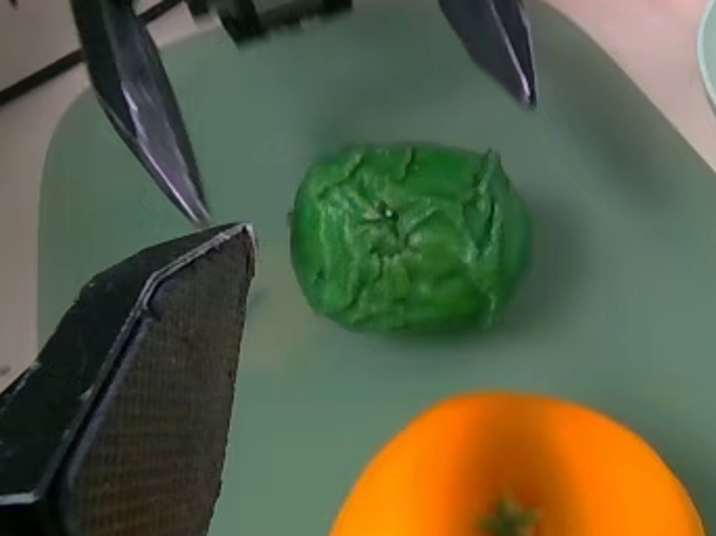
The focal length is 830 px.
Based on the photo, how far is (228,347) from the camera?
0.09m

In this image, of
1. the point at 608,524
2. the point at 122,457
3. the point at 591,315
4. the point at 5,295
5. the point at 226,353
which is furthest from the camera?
the point at 5,295

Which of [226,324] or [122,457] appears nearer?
[122,457]

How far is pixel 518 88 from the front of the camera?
0.604ft

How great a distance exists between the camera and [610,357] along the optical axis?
0.704 ft

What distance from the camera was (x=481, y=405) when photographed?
15.8cm

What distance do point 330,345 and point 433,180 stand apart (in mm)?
59

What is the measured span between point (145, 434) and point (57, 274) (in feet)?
0.69

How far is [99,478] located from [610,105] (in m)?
0.25

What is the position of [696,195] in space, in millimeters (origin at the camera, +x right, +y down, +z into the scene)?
(106, -23, 248)

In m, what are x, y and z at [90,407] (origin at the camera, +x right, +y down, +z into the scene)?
(-0.020, 0.010, 0.066)

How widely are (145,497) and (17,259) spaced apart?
22.6 cm

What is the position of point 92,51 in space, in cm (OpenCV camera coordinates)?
(-5.9, -4.9, 19.0)

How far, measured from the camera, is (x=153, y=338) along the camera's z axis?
0.07 meters

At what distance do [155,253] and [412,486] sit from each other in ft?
0.26

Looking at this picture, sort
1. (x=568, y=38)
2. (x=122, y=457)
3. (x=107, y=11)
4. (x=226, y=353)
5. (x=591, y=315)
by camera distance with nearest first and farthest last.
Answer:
(x=122, y=457) → (x=226, y=353) → (x=107, y=11) → (x=591, y=315) → (x=568, y=38)

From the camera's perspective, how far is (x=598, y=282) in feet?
0.76

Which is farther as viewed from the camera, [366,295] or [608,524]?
[366,295]

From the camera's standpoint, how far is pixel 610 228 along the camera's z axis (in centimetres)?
24.4

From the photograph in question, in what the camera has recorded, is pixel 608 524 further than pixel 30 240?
No

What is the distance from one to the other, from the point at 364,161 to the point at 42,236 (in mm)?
132

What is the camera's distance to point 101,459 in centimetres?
6.6

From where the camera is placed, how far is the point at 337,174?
0.656 ft
